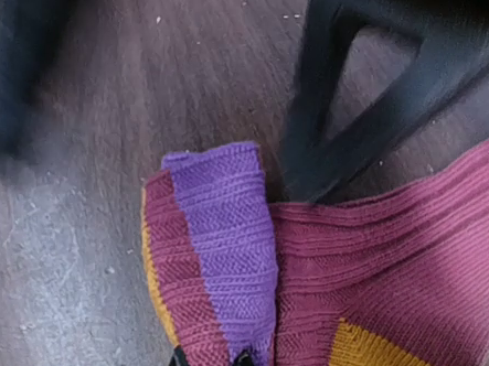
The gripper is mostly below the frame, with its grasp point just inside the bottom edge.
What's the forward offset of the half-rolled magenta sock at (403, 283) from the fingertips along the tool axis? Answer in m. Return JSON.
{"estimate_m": 0.020}
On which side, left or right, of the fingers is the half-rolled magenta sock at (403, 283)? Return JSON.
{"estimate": "right"}
